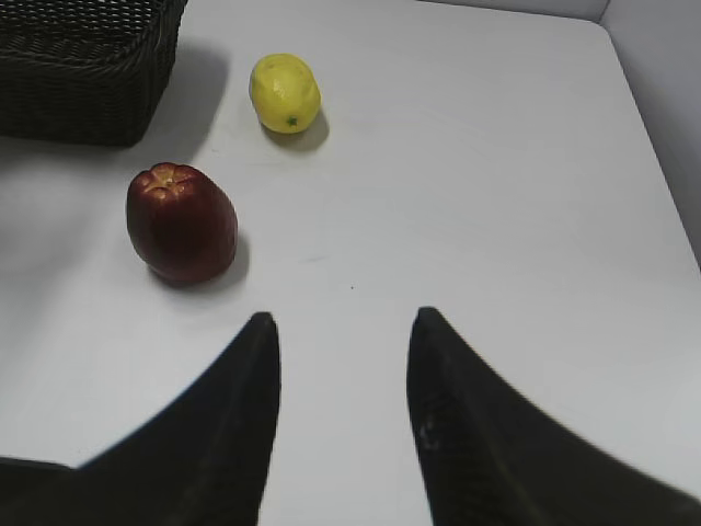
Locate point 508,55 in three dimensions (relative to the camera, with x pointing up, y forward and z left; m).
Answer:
(0.214, 0.616, -0.178)

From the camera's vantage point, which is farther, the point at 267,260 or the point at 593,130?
the point at 593,130

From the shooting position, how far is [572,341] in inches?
15.02

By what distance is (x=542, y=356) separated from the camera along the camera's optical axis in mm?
374

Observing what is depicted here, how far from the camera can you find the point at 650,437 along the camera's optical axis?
0.34 m

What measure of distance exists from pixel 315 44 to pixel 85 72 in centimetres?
28.0

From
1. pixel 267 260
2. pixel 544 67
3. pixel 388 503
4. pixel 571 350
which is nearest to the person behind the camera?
pixel 388 503

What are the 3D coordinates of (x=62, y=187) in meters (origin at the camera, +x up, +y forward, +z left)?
(0.049, 0.481, 0.258)

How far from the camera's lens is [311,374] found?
1.218 ft

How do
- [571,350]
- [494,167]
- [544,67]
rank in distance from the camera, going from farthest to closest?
[544,67] → [494,167] → [571,350]

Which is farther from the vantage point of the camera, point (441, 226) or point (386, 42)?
point (386, 42)

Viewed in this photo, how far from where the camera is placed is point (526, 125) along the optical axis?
1.753 ft

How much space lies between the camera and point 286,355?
15.00 inches

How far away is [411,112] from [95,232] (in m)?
0.32

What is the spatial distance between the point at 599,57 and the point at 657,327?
36.0 centimetres

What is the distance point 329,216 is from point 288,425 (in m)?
0.18

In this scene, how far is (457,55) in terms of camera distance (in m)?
0.62

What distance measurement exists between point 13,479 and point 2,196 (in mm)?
256

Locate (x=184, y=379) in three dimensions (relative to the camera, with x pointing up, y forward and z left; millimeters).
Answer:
(-94, 372, 116)

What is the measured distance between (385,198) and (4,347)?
311mm

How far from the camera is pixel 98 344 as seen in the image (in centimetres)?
38.9

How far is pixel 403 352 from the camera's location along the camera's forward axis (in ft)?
1.26

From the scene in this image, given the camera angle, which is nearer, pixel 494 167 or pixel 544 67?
pixel 494 167
